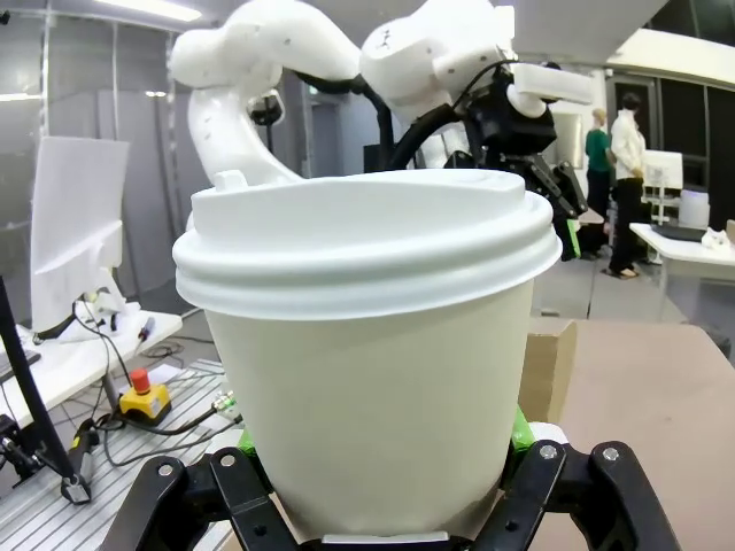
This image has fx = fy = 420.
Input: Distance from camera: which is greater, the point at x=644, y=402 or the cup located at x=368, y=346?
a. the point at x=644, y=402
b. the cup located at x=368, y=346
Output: a
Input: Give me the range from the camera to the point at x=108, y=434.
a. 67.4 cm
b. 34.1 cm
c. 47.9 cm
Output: a
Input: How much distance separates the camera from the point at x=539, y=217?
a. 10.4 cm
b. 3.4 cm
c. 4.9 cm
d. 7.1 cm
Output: d
